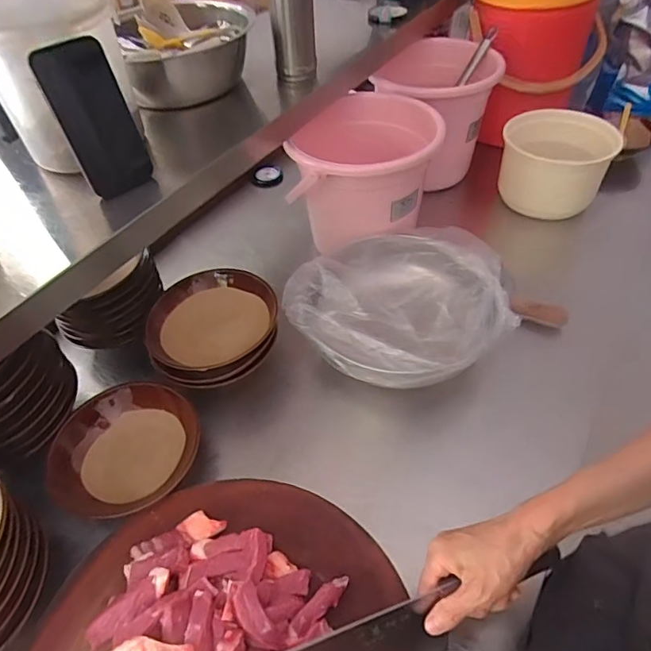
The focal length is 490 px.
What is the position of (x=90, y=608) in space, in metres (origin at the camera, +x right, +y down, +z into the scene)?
(-0.244, 0.294, 0.511)

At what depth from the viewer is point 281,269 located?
93.2cm

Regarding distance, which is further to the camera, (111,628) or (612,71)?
(612,71)

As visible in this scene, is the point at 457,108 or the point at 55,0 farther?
the point at 457,108

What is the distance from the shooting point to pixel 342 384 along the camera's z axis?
74.7 cm

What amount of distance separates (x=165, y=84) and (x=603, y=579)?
744mm

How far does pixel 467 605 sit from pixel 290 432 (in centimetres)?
33.5

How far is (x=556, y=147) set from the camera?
3.435 ft

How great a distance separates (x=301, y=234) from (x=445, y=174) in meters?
0.334

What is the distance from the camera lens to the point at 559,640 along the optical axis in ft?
1.234

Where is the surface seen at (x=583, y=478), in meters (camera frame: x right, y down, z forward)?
(0.209, 0.124, 0.402)

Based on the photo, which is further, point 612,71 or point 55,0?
point 612,71

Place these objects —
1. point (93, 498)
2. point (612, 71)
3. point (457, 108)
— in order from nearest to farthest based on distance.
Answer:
point (93, 498), point (457, 108), point (612, 71)

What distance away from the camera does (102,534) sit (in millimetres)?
650

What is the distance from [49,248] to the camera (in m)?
0.907

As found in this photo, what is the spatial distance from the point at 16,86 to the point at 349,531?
0.601 metres

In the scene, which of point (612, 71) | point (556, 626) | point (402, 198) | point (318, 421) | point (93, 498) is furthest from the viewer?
point (612, 71)

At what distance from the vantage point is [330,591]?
489 mm

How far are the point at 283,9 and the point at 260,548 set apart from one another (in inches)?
27.33

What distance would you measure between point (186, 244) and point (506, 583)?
825 millimetres

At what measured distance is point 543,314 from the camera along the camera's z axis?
0.773 m

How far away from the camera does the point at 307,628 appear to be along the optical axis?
0.466 m

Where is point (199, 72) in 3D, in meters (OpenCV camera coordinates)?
(-0.171, -0.345, 0.673)
